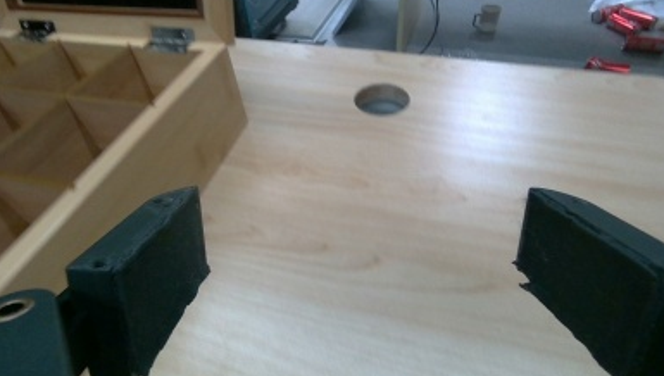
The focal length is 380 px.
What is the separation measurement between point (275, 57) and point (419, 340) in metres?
0.321

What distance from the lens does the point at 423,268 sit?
0.223 metres

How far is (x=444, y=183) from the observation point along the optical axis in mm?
265

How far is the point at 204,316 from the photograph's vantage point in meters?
0.213

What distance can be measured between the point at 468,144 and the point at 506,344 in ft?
0.495

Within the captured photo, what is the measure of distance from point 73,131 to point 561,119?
1.193 feet

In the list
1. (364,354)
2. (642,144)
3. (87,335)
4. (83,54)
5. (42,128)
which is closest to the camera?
(87,335)

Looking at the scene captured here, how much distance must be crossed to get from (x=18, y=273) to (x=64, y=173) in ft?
0.386

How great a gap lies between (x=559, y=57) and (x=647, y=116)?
59.98 inches

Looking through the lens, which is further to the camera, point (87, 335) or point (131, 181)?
point (131, 181)

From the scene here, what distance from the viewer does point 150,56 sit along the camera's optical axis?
11.21 inches

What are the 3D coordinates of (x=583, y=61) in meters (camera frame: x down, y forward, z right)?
(-0.521, 1.522, 1.033)

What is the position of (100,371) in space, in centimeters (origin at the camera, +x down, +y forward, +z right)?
(3.1, 6.3, -3.9)

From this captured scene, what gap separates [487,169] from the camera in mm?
271

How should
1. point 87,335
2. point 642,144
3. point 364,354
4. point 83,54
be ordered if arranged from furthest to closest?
point 83,54 → point 642,144 → point 364,354 → point 87,335

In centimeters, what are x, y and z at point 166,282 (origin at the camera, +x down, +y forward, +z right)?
(1.8, 7.3, -3.2)

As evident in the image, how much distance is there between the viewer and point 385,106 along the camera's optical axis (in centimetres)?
34.0

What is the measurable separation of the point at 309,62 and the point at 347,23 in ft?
5.323

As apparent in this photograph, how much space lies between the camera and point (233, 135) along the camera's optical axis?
0.308 meters

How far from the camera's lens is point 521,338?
19.2 centimetres

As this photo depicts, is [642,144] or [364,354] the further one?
[642,144]

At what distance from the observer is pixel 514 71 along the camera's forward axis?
351mm

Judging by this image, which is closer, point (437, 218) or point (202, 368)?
point (202, 368)
